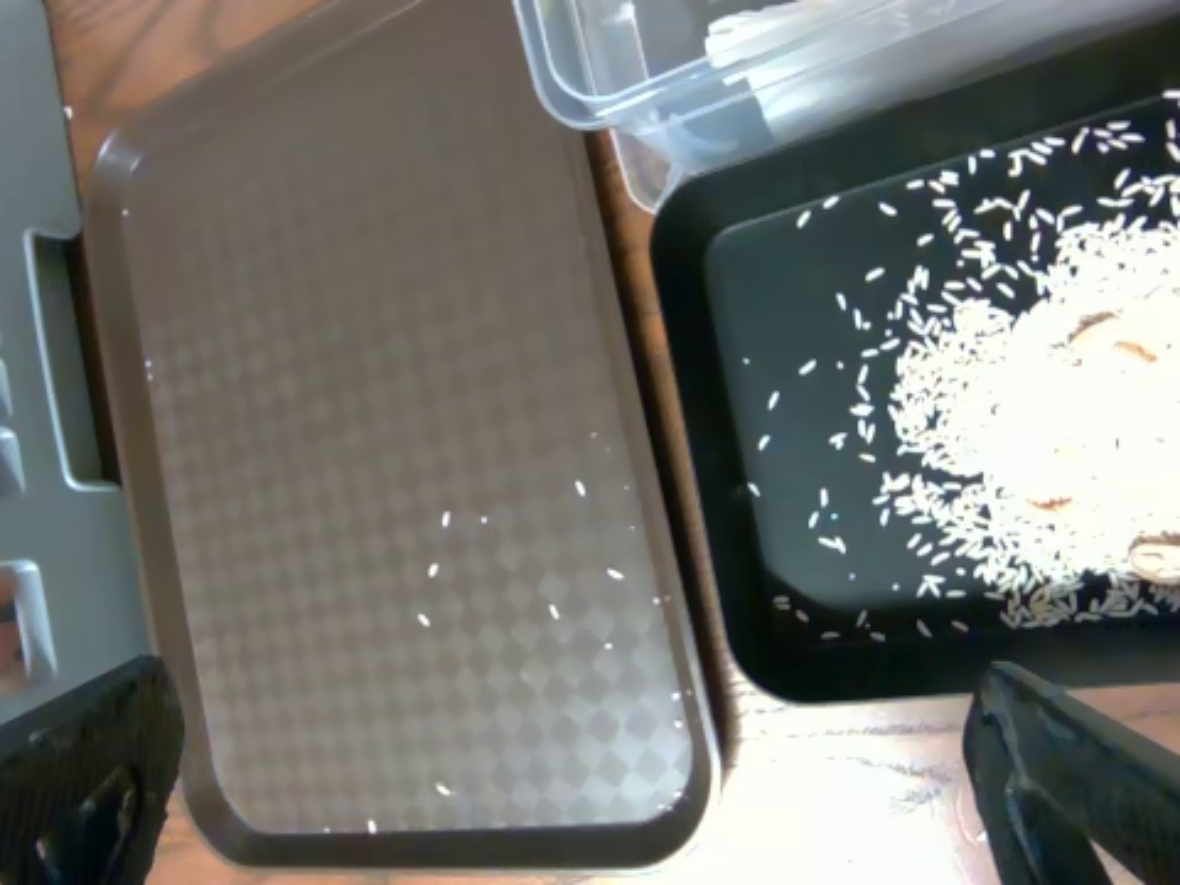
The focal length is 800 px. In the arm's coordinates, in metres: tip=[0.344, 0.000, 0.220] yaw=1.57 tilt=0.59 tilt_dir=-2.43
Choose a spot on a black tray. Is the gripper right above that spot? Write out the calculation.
Black tray: pixel (755, 591)
Spot straight below the gripper: (809, 535)
Error right in the picture ≈ -0.020 m
Error up in the picture ≈ -0.023 m
Picture right, in the arm's axes = (cos(yaw), sin(yaw)) = (cos(1.57), sin(1.57)) = (0.001, 1.000)
Picture up, in the arm's axes = (-sin(yaw), cos(yaw)) = (-1.000, 0.001)
Move = error right · picture right + error up · picture up = -0.020 · (0.001, 1.000) + (-0.023) · (-1.000, 0.001) = (0.023, -0.020) m
Goal = tip + move = (0.344, 0.000) + (0.023, -0.020) = (0.367, -0.020) m
Length of the move = √(0.023² + (-0.020)²) = 0.030 m
Lined up (within 0.02 m)? 0.030 ≥ 0.02, so no
